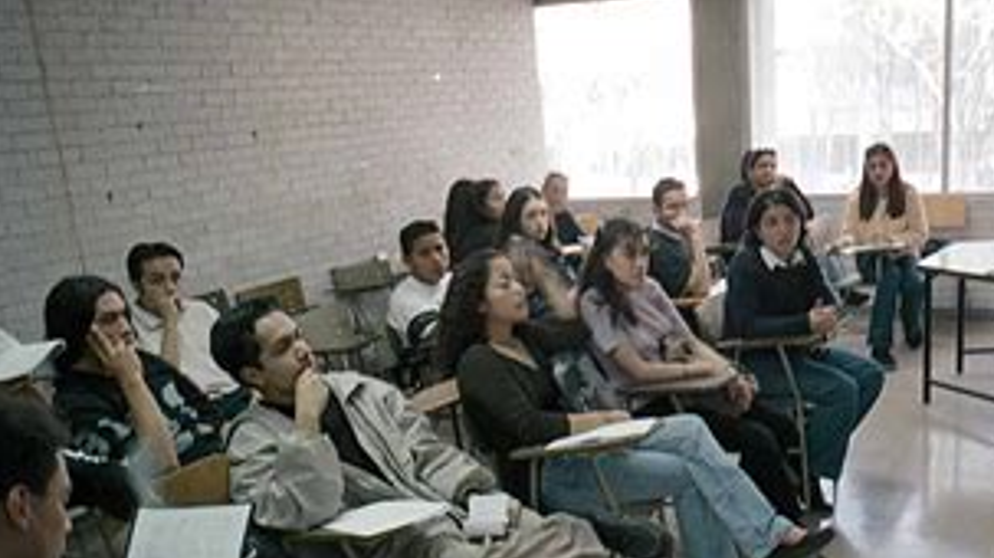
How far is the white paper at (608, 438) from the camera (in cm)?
293.8
